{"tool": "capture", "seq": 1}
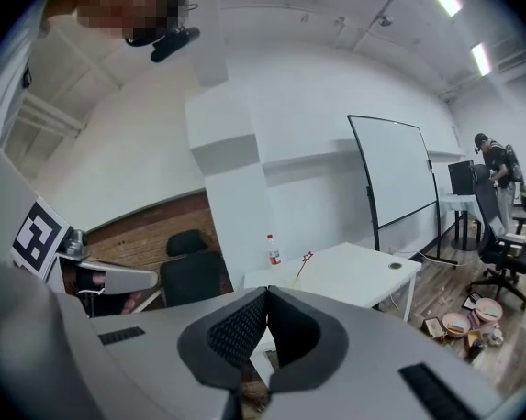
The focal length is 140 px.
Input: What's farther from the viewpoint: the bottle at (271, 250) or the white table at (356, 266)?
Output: Ranking the bottle at (271, 250) and the white table at (356, 266) by depth, the farther comes out as the bottle.
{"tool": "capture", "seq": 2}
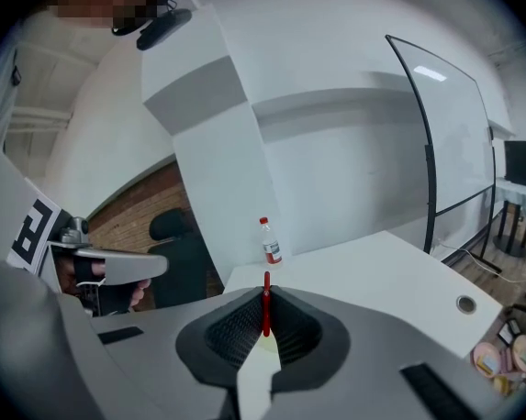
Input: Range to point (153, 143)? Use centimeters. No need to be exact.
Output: As far as I can tell, point (153, 143) is 60 centimetres from the camera.
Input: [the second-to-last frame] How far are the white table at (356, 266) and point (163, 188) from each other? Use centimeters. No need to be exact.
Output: The white table at (356, 266) and point (163, 188) are 129 centimetres apart.
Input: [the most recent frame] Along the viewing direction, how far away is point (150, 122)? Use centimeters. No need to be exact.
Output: The distance from the camera to point (150, 122) is 58 centimetres.
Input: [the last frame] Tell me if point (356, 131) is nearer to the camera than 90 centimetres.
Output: yes
